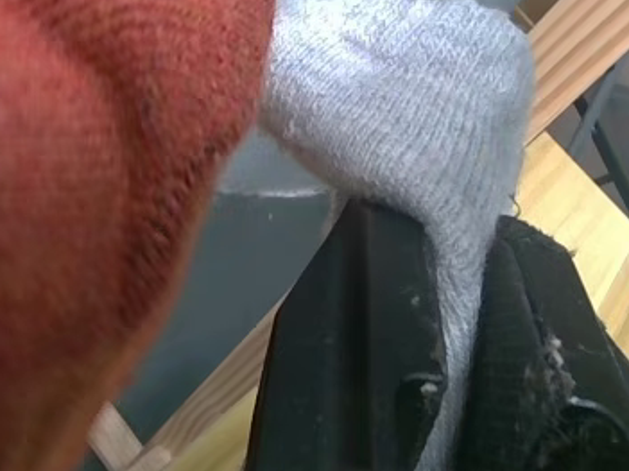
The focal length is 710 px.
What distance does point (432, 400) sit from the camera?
61 millimetres

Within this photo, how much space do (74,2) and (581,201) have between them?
0.422 meters

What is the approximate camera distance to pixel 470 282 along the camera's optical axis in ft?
0.245

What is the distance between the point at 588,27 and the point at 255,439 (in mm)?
322

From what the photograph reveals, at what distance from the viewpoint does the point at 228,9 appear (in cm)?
6.7

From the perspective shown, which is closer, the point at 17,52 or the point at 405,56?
the point at 17,52

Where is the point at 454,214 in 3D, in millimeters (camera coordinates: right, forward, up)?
(15, 76, 2)

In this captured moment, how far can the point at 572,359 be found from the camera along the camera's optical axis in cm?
6.4

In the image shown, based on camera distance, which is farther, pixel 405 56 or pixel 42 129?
pixel 405 56

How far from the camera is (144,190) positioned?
65 mm

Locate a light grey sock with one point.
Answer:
(409, 97)

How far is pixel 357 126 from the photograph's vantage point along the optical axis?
78 millimetres

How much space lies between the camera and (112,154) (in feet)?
0.204

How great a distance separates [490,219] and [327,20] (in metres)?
0.030

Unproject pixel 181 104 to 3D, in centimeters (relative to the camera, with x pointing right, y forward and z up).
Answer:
(-1.2, 6.4, 1.2)

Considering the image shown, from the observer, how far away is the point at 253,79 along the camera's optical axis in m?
0.072
